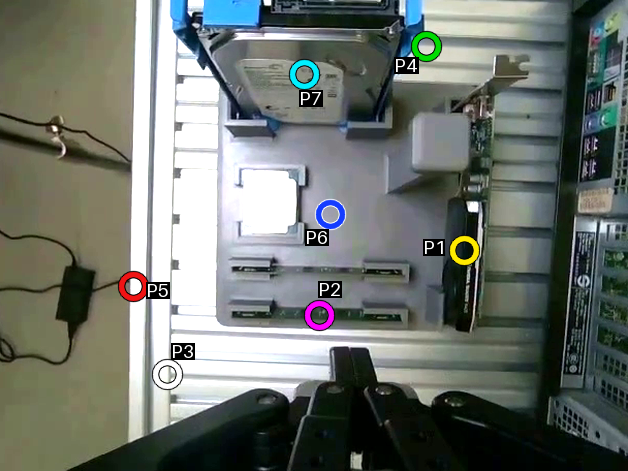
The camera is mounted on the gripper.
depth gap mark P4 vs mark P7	4.3 in
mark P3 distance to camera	14.1 in
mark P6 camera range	13.4 in
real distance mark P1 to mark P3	10.7 in
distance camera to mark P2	13.4 in
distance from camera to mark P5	14.0 in
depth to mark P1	10.5 in
